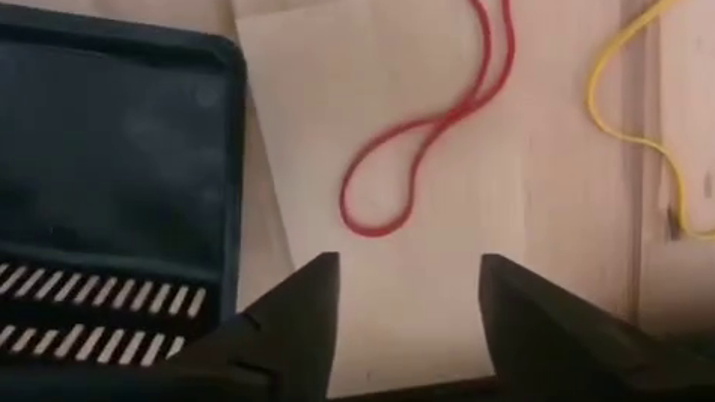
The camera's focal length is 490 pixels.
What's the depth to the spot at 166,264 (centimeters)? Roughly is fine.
I'd estimate 20 centimeters.

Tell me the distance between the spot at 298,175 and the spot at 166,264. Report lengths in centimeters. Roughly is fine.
Somewhere around 7 centimeters.

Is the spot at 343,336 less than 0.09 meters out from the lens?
Nope

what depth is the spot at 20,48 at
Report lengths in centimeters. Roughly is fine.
The spot at 20,48 sits about 17 centimeters away.

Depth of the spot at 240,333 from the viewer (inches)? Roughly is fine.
I'd say 3 inches.

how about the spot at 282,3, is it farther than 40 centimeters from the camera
Nope

